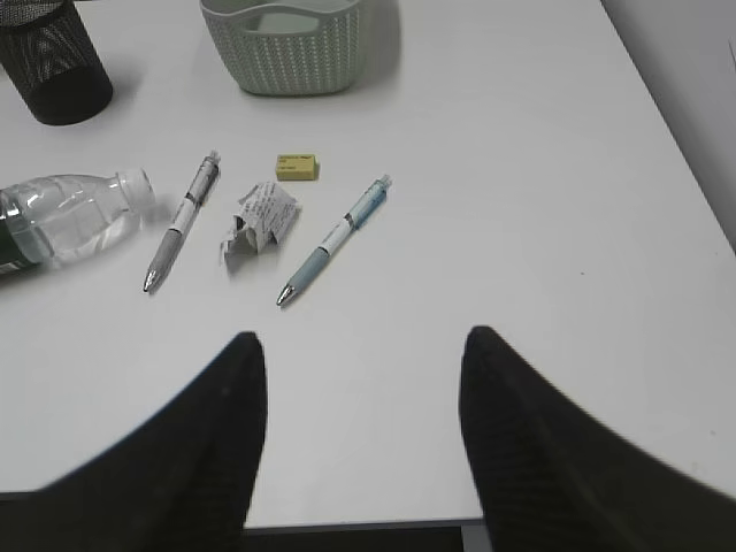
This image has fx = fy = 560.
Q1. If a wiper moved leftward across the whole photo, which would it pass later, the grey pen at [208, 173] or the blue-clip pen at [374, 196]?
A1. the grey pen

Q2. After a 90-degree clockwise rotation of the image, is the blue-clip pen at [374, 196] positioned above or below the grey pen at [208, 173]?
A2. below

